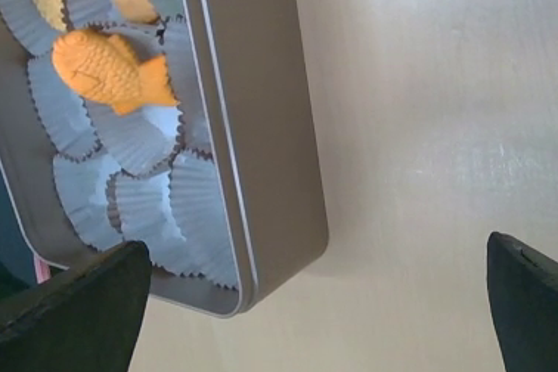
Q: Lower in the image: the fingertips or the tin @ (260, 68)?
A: The fingertips.
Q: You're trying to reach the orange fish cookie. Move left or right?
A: Left.
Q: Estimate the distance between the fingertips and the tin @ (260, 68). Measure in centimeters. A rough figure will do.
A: 11 cm.
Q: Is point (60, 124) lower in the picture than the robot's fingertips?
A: No.
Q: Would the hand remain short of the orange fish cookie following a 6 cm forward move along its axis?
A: Yes.
